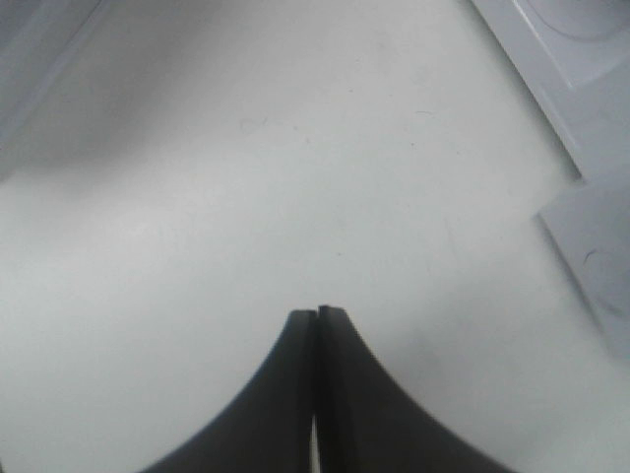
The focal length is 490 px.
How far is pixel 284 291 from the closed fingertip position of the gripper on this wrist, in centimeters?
15.2

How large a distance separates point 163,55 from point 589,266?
0.859 ft

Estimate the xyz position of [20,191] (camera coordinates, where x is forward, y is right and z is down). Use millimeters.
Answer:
(267, -159, -14)

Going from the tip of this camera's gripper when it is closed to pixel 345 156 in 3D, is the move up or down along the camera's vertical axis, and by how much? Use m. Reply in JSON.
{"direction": "up", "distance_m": 0.068}

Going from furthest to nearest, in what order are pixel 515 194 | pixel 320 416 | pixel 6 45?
pixel 515 194, pixel 6 45, pixel 320 416

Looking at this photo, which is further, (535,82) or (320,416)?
(535,82)

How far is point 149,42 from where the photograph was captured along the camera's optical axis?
0.949 ft

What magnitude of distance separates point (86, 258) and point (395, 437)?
0.783 feet

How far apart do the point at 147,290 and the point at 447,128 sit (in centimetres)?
19.6

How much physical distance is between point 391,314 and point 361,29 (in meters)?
0.17

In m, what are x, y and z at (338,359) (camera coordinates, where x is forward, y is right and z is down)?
(0.092, 0.004, 0.026)

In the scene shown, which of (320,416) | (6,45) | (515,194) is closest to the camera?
(320,416)

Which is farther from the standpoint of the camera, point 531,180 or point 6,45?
point 531,180

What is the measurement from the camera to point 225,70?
293 millimetres

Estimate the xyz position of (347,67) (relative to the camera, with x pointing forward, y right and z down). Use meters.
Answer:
(0.299, 0.020, -0.091)

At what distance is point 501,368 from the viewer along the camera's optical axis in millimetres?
279

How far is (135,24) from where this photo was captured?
0.953 feet

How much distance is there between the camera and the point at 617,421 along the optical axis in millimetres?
281

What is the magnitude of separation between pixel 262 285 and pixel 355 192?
2.97 inches

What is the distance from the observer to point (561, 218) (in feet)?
0.85

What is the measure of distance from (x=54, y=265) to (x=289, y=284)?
12.5 cm

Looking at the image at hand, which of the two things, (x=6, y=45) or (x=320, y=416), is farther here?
(x=6, y=45)

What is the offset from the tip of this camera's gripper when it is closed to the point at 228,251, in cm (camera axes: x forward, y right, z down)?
(15.3, -4.8, -1.3)

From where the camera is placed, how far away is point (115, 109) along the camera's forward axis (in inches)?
11.04

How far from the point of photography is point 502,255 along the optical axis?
288 millimetres

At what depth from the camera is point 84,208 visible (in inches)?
10.62

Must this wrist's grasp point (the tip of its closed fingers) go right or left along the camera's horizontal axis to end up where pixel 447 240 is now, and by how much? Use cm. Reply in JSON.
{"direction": "right", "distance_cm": 7.7}
